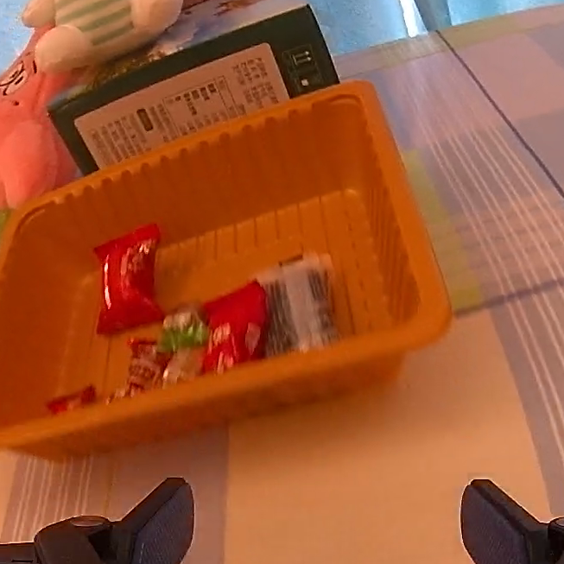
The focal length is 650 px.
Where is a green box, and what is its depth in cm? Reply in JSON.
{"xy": [250, 49], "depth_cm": 40.5}
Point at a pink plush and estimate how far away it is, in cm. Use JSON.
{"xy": [5, 151], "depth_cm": 48.6}
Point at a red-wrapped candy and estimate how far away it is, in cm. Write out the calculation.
Position in the image: (129, 256)
Edge pixels: (101, 280), (154, 278)
Size in the image = √((154 − 101)² + (280 − 278)²) = 53 px
Actual size ≈ 3.4 cm
Depth = focal length × actual size / size in the image = 650 × 3.4 / 53 = 41.7 cm
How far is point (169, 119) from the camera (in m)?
0.432
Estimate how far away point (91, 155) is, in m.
0.442
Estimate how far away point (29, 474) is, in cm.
35.5
